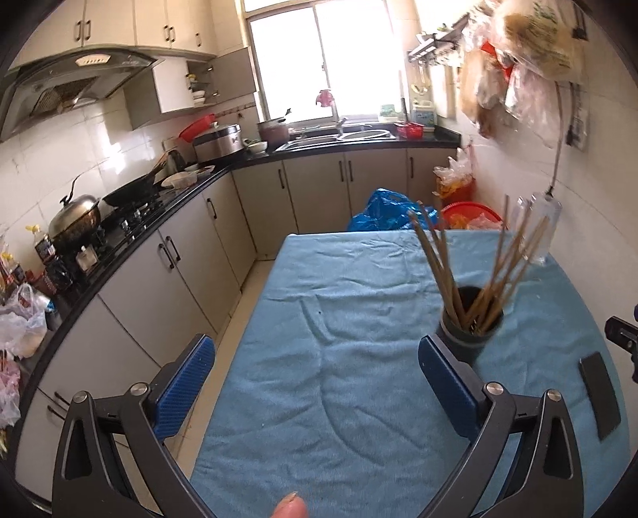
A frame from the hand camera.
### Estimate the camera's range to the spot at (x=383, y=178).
around 53.1 inches

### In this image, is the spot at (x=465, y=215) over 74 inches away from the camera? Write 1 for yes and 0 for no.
0

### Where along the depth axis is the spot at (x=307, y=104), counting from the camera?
around 65.1 inches

